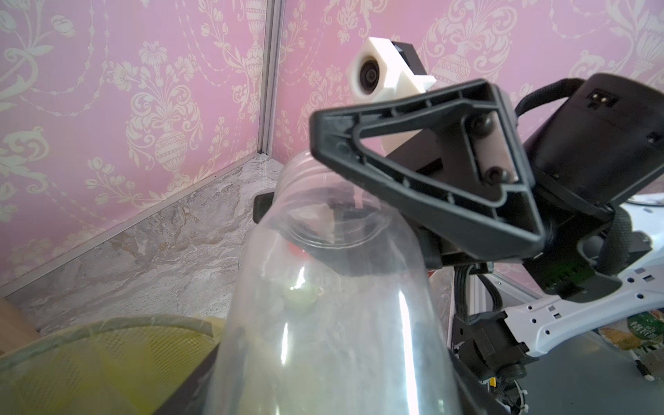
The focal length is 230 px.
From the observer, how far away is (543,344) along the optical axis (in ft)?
1.14

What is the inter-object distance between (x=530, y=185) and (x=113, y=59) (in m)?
0.58

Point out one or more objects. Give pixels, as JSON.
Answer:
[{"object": "clear jar", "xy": [324, 305]}]

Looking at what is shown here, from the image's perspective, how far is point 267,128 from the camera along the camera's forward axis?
2.666 feet

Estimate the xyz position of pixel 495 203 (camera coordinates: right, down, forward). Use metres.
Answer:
(0.054, 0.000, 0.077)

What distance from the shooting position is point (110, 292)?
41.3 centimetres

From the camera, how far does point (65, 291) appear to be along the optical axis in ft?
1.31

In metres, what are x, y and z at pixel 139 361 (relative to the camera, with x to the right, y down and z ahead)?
(-0.152, 0.118, 0.186)

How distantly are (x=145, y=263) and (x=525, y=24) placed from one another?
0.85 metres

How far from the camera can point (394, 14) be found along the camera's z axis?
0.52 metres

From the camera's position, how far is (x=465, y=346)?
18.16 inches

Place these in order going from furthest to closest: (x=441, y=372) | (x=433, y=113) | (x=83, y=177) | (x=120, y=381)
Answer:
(x=83, y=177), (x=120, y=381), (x=433, y=113), (x=441, y=372)

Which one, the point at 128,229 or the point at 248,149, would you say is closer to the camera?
the point at 128,229

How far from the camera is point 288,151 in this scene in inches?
33.36

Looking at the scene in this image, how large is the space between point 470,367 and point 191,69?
2.659 feet

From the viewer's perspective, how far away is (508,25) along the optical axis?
449 mm

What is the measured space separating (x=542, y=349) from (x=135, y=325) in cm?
50.8

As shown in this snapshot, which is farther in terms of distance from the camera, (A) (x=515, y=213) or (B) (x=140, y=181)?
(B) (x=140, y=181)
